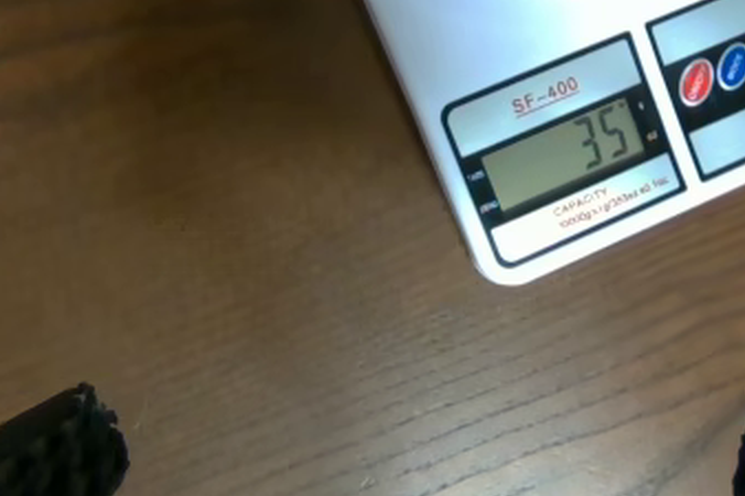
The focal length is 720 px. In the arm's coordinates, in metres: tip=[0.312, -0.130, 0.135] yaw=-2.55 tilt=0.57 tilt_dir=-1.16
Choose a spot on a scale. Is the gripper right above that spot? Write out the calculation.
Scale: pixel (618, 31)
Going straight down, the gripper lands at: (380, 333)
Offset right in the picture ≈ 0.072 m
Offset up in the picture ≈ 0.097 m
Picture right, in the arm's axes = (cos(yaw), sin(yaw)) = (cos(-2.55), sin(-2.55)) = (-0.830, -0.558)
Picture up, in the arm's axes = (-sin(yaw), cos(yaw)) = (0.558, -0.830)
Move = offset right × picture right + offset up × picture up = 0.072 × (-0.830, -0.558) + 0.097 × (0.558, -0.830) = (-0.006, -0.121) m
Target = tip + move = (0.312, -0.130) + (-0.006, -0.121) = (0.306, -0.251) m
Length of the move = √((-0.006)² + (-0.121)²) = 0.121 m
Lined up (within 0.02 m)? 0.121 ≥ 0.02, so no
